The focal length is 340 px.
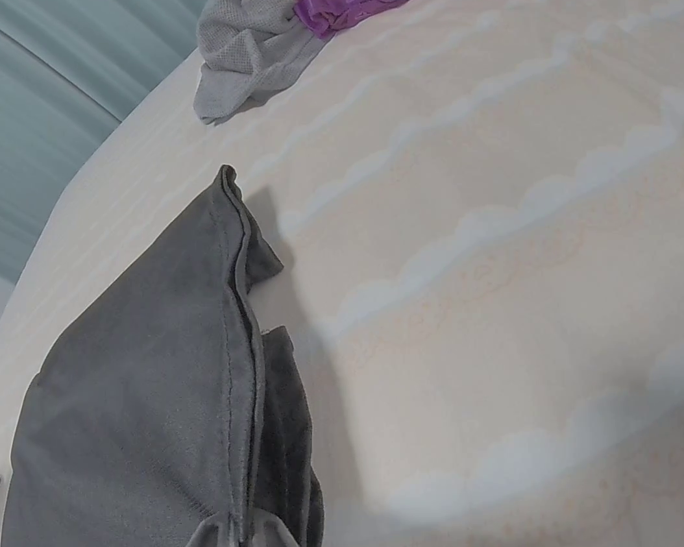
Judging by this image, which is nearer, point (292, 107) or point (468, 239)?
point (468, 239)

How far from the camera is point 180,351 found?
0.143m

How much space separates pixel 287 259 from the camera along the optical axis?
173mm

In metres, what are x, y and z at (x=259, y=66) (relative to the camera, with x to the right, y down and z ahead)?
(-0.064, -0.195, 0.293)

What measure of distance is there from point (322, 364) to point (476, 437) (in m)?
0.062

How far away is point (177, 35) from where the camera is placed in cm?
117.7

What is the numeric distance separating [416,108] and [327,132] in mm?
60

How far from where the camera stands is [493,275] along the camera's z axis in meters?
0.121

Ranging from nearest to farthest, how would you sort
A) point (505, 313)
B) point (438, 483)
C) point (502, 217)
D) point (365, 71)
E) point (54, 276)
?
point (438, 483)
point (505, 313)
point (502, 217)
point (365, 71)
point (54, 276)

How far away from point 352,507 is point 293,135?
0.767ft

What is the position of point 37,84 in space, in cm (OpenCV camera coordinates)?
(-126.6, -97.1, 105.4)

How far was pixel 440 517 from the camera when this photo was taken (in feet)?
0.271

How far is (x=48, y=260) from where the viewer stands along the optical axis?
0.556 metres

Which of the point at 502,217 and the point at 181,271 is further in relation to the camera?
the point at 181,271

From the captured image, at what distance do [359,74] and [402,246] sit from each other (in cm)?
17.3

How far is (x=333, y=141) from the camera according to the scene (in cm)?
21.4

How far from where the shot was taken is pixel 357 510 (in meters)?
0.092

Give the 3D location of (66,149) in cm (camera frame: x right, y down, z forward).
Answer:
(-131.9, -71.7, 132.0)

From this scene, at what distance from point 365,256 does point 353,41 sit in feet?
0.831

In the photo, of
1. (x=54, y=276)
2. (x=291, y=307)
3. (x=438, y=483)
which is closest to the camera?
(x=438, y=483)

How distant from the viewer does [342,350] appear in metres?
0.130

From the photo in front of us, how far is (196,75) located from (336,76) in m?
0.544

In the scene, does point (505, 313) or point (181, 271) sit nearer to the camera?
point (505, 313)
